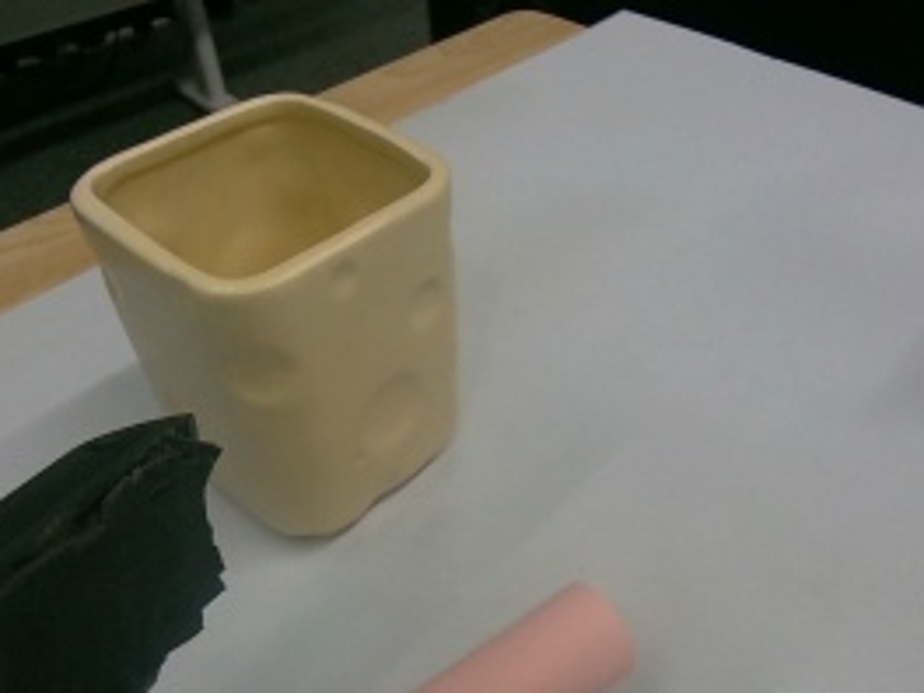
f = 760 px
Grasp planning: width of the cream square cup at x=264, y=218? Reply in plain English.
Measured across, the cream square cup at x=264, y=218 comes to 10.1 cm.
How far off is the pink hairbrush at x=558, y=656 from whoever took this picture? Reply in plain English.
Relative to the camera, the pink hairbrush at x=558, y=656 sits at a depth of 20.5 cm.
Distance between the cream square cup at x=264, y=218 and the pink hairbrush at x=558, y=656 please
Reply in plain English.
The direct distance between the cream square cup at x=264, y=218 and the pink hairbrush at x=558, y=656 works out to 17.1 cm.
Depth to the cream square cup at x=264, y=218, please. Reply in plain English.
The z-distance from the camera to the cream square cup at x=264, y=218 is 25.7 cm.
